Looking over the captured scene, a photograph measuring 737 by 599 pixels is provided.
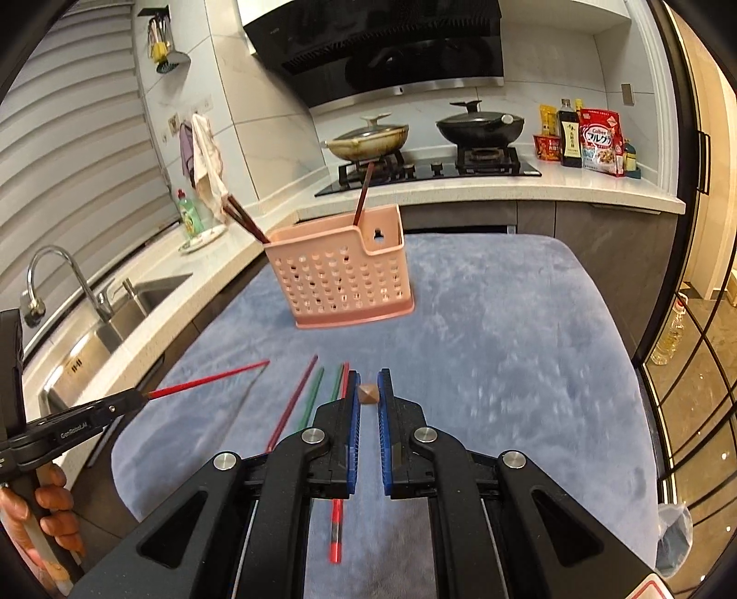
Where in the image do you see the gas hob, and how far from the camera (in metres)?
(433,173), 0.860 metres

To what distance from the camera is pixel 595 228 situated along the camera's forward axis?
24.70 inches

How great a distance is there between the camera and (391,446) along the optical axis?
2.77 inches

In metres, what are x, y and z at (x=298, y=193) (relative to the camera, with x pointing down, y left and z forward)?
(-0.480, 0.298, 1.088)

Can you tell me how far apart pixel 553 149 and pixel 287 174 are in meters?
1.09

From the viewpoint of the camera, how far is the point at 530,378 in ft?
0.91

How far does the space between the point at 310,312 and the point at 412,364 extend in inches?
6.86

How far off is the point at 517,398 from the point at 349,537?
21.5cm

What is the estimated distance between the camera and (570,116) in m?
0.65

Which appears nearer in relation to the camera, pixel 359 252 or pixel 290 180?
pixel 359 252

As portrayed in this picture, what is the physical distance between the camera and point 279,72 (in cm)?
84.0

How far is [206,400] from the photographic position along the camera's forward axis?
13.76 inches

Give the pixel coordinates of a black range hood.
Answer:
(382,41)

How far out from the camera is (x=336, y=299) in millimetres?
400

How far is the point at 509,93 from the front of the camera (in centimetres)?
86.5

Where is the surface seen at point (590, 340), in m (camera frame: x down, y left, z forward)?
(0.040, -0.284, 0.286)

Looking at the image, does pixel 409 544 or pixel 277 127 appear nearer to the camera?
pixel 409 544

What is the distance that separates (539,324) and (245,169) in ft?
3.15

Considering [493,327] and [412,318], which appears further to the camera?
[412,318]
